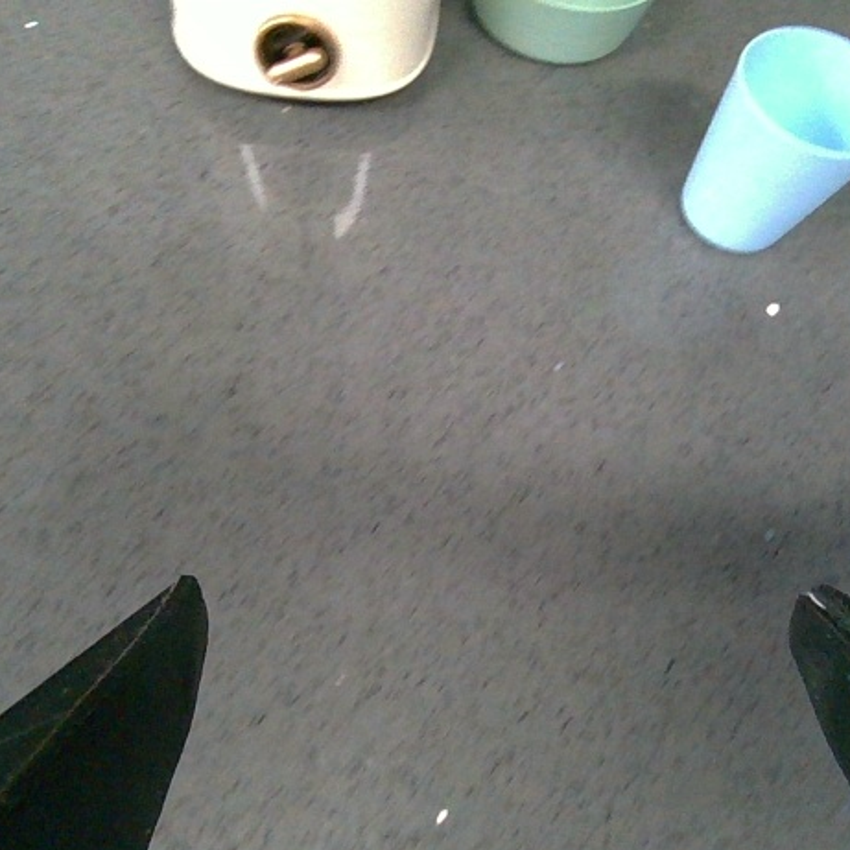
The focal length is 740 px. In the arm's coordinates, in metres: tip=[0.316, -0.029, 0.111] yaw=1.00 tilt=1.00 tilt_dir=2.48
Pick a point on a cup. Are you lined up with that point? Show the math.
Cup: pixel (810, 106)
Going straight down, the gripper lands at: (364, 741)
Gap right in the picture ~ 0.190 m
Gap up in the picture ~ 0.280 m
Picture right, in the arm's axes = (cos(yaw), sin(yaw)) = (cos(1.00), sin(1.00)) = (0.540, 0.841)
Picture up, in the arm's axes = (-sin(yaw), cos(yaw)) = (-0.841, 0.540)
Move = gap right * picture right + gap up * picture up = 0.190 * (0.540, 0.841) + 0.280 * (-0.841, 0.540) = (-0.133, 0.311) m
New position = tip + move = (0.316, -0.029) + (-0.133, 0.311) = (0.183, 0.282) m
Distance to move = sqrt((-0.133)**2 + 0.311**2) = 0.338 m
Lined up (within 0.02 m)? 0.338 >= 0.02, so no
